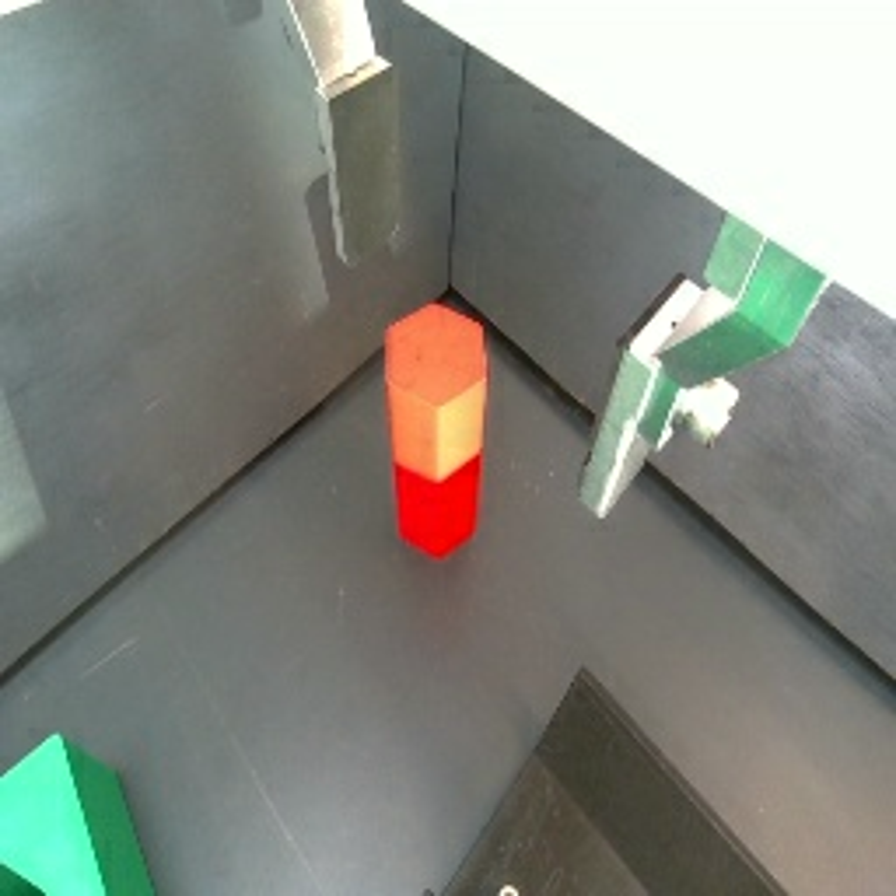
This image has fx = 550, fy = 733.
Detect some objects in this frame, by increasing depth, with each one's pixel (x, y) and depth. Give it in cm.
1. green block: [64, 817]; 20.8 cm
2. red hexagonal prism: [435, 358]; 24.9 cm

